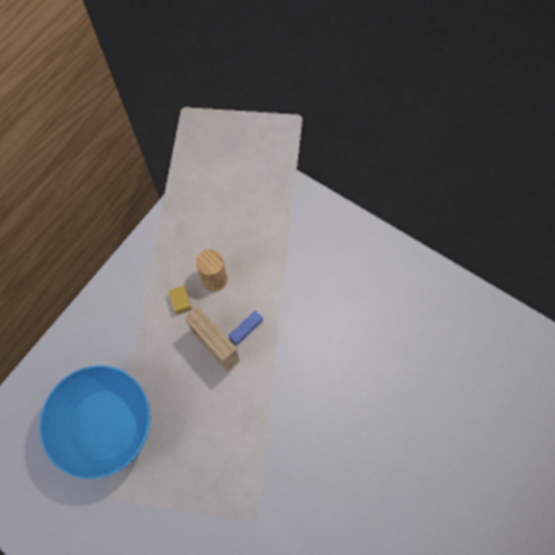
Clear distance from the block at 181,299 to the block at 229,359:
2.6cm
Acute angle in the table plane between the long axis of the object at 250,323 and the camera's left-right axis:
45 degrees
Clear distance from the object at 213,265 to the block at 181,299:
2.7cm
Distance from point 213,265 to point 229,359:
13.5cm
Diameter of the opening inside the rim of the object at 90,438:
14.4cm
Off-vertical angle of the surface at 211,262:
90 degrees
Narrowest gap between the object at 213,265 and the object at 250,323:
6.4cm
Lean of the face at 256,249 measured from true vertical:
90 degrees
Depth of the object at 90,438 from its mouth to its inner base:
4.6cm
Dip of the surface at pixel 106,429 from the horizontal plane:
0 degrees
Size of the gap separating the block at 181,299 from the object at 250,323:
7.2cm
